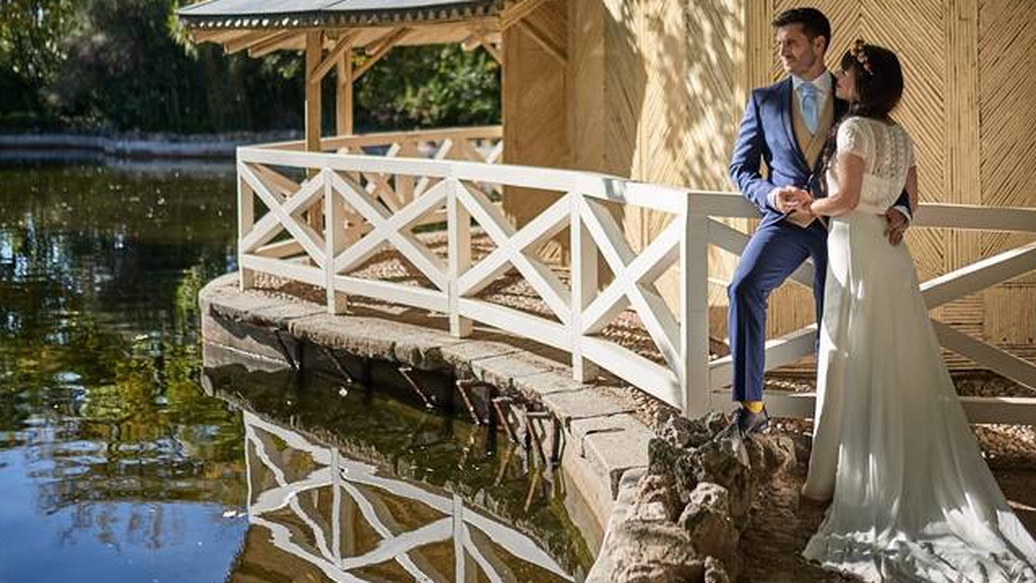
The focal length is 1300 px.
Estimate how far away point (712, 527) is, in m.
4.68
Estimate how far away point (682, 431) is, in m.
5.64
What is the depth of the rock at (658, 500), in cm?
508.2
